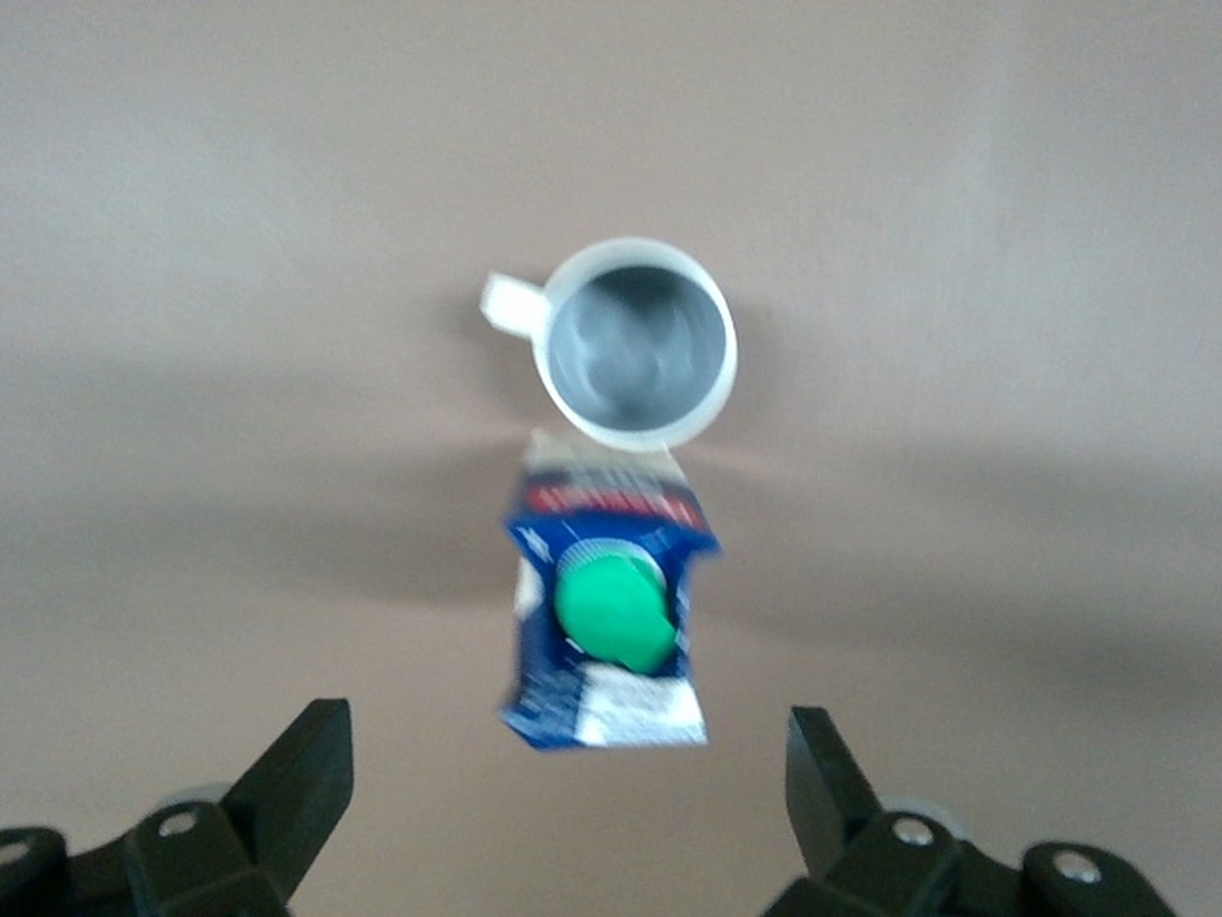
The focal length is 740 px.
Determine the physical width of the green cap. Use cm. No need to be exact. 3 cm
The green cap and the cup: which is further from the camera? the cup
